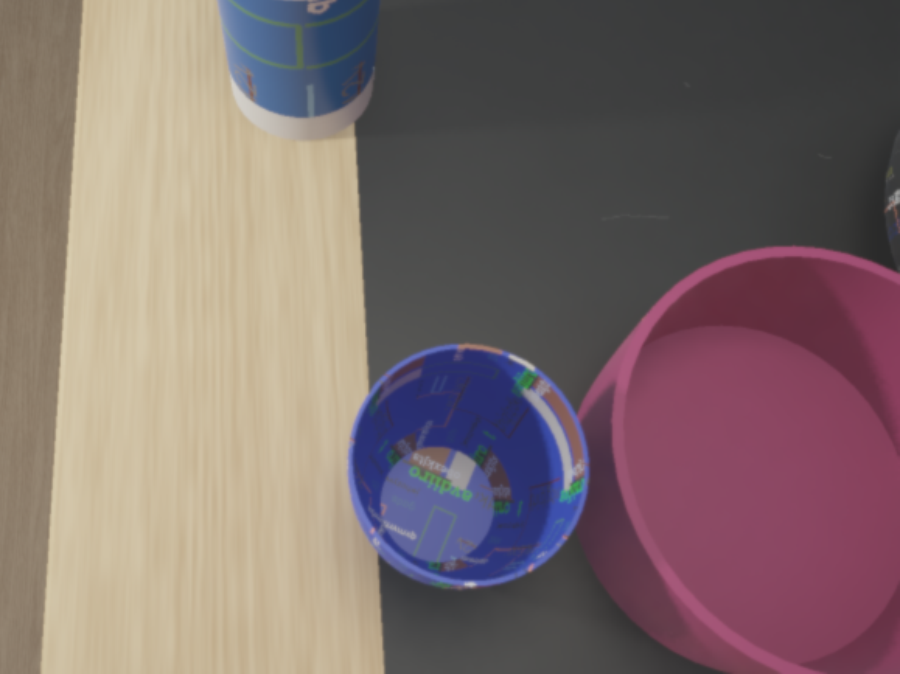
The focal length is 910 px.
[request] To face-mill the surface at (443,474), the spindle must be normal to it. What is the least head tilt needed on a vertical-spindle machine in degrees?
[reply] 0
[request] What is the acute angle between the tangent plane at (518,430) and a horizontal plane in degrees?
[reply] 81
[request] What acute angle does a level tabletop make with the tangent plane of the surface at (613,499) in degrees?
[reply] 89
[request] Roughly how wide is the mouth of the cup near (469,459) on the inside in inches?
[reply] 2.2
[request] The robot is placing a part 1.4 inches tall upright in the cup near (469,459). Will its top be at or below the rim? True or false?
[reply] True.
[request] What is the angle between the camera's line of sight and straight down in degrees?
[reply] 20
